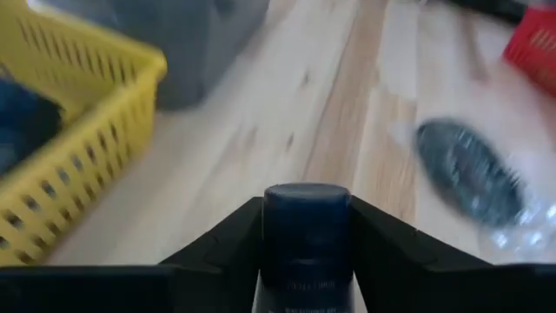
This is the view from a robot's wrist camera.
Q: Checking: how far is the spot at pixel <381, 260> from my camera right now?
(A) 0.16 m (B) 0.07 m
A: (B) 0.07 m
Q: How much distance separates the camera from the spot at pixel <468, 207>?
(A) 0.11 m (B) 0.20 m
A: (B) 0.20 m
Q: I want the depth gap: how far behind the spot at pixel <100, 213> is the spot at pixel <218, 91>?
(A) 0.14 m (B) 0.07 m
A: (B) 0.07 m
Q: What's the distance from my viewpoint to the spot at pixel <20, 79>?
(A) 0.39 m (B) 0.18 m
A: (B) 0.18 m
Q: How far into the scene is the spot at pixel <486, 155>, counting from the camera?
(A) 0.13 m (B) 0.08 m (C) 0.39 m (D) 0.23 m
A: (D) 0.23 m
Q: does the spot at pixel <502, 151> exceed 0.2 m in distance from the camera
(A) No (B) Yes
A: (B) Yes
